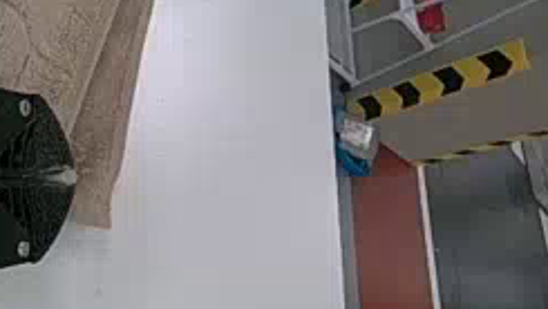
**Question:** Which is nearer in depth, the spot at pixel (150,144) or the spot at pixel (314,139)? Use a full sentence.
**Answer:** Comparing the spot at pixel (150,144) and the spot at pixel (314,139), the smaller distance from the camera belongs to the spot at pixel (150,144).

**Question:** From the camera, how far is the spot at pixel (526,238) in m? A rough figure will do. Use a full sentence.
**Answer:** The picture puts the spot at pixel (526,238) at a depth of 5.1 meters.

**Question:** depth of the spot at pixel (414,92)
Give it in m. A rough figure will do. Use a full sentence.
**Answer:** The spot at pixel (414,92) lies at roughly 2.3 meters from the camera.

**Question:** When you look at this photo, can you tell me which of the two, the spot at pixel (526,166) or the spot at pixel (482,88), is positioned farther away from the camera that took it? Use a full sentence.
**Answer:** Between the spot at pixel (482,88) and the spot at pixel (526,166), the one that lies farther from the camera is the spot at pixel (526,166).

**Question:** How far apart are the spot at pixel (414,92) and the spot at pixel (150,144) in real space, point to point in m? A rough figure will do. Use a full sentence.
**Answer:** In the real scene, the spot at pixel (414,92) and the spot at pixel (150,144) are separated by 2.1 meters, point to point.

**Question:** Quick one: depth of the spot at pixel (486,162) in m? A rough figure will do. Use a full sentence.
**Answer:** The camera sees the spot at pixel (486,162) at a depth of 4.6 meters.

